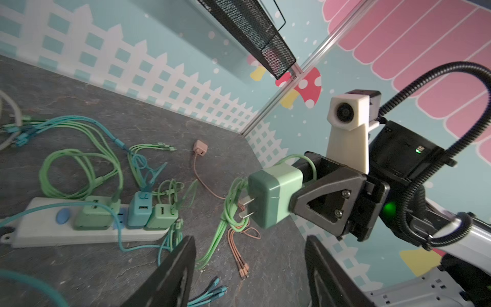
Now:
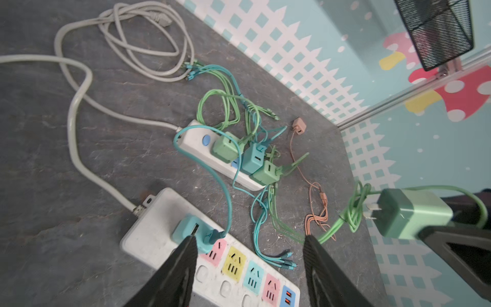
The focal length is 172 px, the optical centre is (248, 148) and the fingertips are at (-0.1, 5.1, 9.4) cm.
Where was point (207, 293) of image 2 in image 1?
out of view
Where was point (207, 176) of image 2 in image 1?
[81, 257]
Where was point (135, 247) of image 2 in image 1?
out of view
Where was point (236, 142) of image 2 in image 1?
[105, 204]
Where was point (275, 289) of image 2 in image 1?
out of view
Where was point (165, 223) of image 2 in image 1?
out of view
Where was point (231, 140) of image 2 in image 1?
[95, 205]
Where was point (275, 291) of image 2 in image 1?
out of view
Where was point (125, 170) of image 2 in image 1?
out of view
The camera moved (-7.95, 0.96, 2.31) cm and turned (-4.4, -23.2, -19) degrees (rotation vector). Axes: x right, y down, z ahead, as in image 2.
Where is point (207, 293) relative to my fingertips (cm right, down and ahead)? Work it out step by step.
Match in image 1: out of view, so can't triangulate
Depth ≈ 22.0 cm
Right of the camera ≈ -5.3 cm
Down from the camera ≈ 17.4 cm
Offset = (right, down, depth) - fingertips = (-5.3, 17.4, 22.0) - (-0.1, 5.1, 9.4) = (-5.2, 12.3, 12.6) cm
Would closing now pinch that exact spot? no
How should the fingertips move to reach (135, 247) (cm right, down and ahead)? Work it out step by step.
Match in image 1: out of view, so can't triangulate
Depth ≈ 19.1 cm
Right of the camera ≈ -12.6 cm
Down from the camera ≈ 10.3 cm
Offset = (right, down, depth) - fingertips = (-12.6, 10.3, 19.1) - (-0.1, 5.1, 9.4) = (-12.5, 5.2, 9.7) cm
Would closing now pinch that exact spot? no
